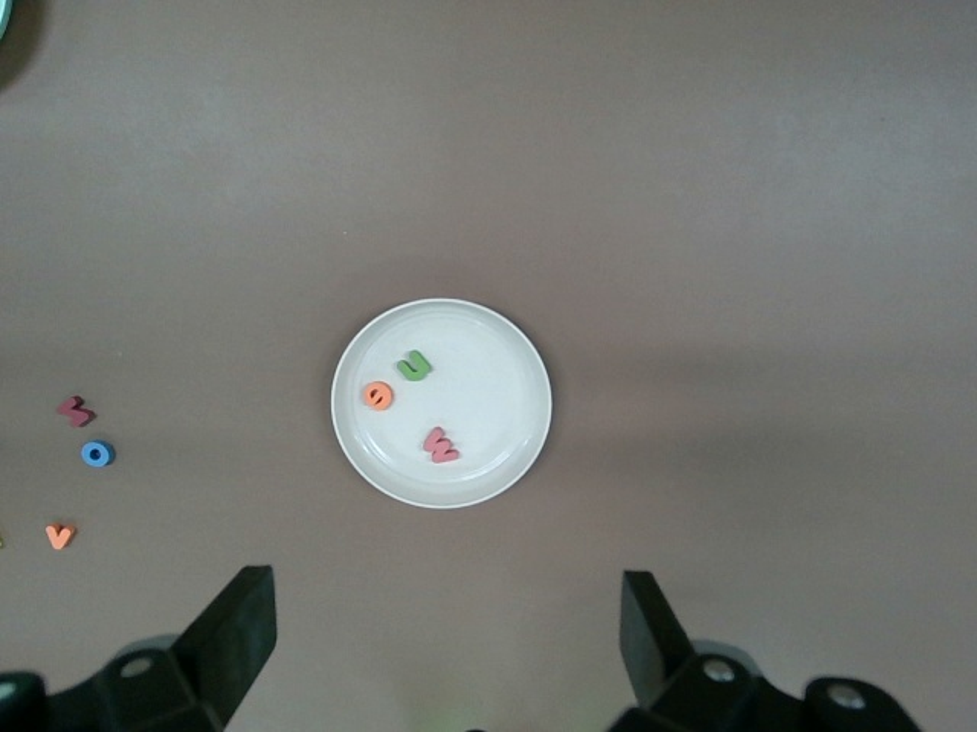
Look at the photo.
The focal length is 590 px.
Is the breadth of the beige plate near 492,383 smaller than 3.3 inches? no
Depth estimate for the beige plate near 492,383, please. 21.7 inches
